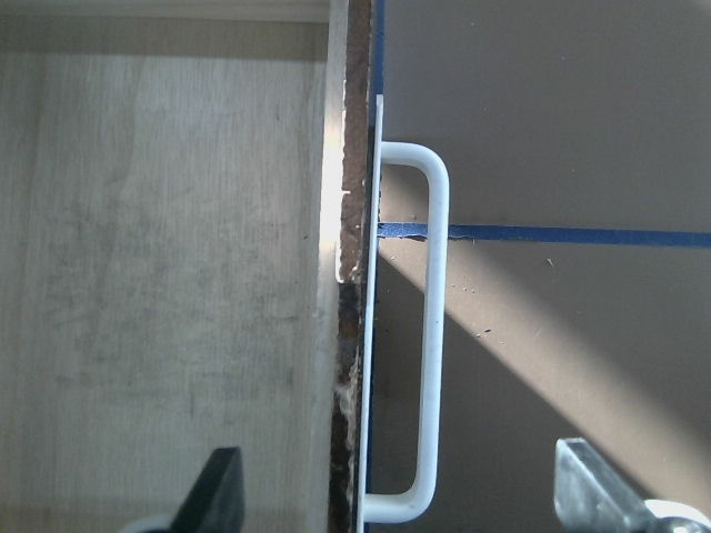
**How far must the end effector move forward until its tips are level with the white bar handle at column 381, row 508?**
Around 5.6 centimeters.

**How far left/right must the TCP travel to sit in line with the white bar handle at column 381, row 508?**
0.2 centimeters left.

**From the wrist camera's point of view, how high or low is the white bar handle at column 381, row 508 relative to the gripper's aim?**
5.1 centimeters down.

